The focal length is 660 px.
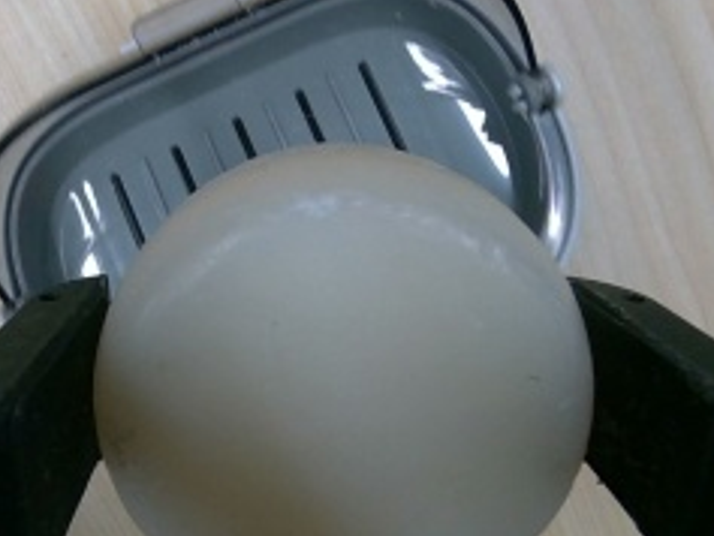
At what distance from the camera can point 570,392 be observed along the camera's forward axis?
3.33 inches

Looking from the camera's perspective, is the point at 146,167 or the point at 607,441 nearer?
the point at 607,441

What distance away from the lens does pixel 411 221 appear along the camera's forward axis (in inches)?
2.97

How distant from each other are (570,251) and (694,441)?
13.1 centimetres

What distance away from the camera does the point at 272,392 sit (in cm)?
7.7

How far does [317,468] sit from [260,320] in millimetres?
20

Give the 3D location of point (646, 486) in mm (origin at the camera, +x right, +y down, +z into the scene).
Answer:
(34, 26, 83)

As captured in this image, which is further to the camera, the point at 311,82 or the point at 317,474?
the point at 311,82

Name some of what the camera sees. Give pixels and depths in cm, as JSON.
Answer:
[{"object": "grey slotted soap dish", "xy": [287, 112], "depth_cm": 17.8}, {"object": "smooth cream-white oval soap", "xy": [347, 380], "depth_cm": 7.7}]

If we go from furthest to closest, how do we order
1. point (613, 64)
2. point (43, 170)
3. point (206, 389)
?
point (613, 64)
point (43, 170)
point (206, 389)

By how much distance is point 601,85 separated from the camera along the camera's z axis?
0.643 feet

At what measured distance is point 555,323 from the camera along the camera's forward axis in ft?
0.269

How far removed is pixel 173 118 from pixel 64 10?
4.1 cm

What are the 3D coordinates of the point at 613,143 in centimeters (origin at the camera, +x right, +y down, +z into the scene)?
(7.3, -3.6, 20.0)

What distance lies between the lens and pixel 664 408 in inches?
3.11

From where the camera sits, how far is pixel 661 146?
0.665 feet

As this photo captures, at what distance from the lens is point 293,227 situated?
0.073 m

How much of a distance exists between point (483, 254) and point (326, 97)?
11.3cm
